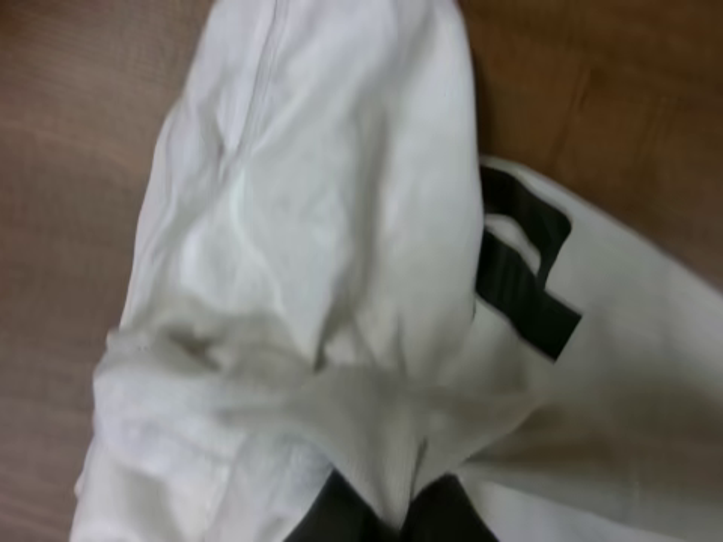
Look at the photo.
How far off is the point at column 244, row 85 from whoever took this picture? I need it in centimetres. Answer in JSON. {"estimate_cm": 17.6}
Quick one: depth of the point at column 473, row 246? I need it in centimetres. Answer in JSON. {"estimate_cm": 17.9}
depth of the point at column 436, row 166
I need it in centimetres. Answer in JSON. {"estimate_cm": 17.7}
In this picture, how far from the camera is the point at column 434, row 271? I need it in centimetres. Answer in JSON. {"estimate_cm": 18.0}
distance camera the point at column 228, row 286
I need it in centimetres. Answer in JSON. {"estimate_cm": 18.1}
